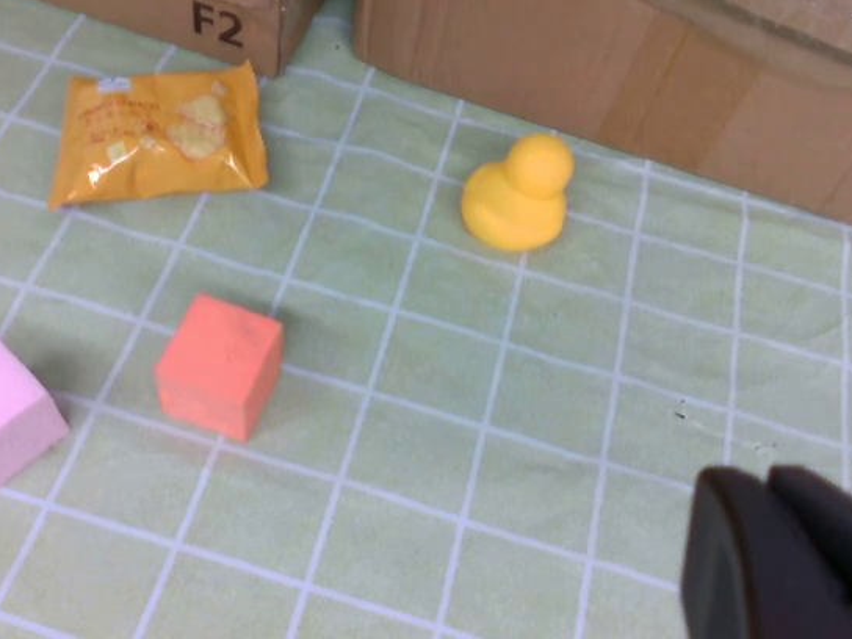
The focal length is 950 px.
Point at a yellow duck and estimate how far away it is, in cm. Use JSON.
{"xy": [514, 207], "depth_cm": 41.1}
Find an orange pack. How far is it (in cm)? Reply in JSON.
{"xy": [144, 137], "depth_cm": 40.2}
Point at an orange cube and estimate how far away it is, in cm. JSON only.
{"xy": [221, 364], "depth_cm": 33.7}
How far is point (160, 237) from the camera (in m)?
0.406
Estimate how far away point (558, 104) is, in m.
0.456
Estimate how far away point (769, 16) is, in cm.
37.0
